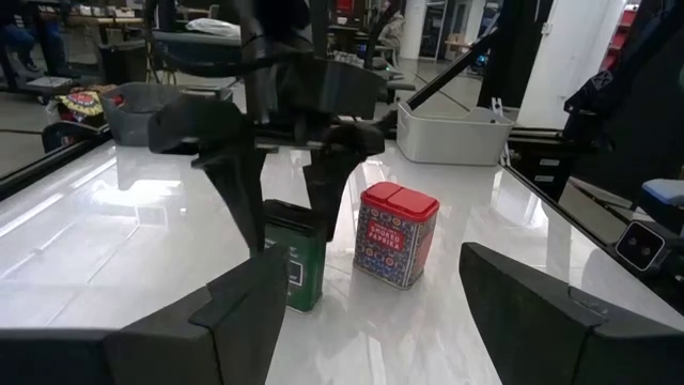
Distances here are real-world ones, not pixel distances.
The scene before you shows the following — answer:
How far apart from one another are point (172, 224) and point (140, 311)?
13.7 centimetres

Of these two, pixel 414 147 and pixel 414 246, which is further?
pixel 414 147

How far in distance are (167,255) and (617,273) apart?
48.6 centimetres

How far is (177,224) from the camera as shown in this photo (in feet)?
1.311

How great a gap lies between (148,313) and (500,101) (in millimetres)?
738

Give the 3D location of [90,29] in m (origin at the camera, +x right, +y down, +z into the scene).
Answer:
(-2.711, -1.773, 3.649)

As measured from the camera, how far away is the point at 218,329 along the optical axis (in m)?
0.060

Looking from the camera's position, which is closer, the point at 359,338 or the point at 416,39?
the point at 359,338

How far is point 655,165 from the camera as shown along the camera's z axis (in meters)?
2.275

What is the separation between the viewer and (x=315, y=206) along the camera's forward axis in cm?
30.5

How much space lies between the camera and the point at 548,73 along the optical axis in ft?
10.812

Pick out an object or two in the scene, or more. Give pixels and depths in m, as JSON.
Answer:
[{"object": "red-topped paprika tin", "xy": [395, 235], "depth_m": 0.312}]

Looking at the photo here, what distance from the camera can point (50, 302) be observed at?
282mm

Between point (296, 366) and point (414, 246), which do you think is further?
point (414, 246)

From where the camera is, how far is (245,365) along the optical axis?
7.2 centimetres

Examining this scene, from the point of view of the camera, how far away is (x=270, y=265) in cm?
8.7

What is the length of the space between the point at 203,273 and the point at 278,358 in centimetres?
12.3

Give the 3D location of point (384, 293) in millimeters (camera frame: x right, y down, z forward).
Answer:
(37, 92, 325)
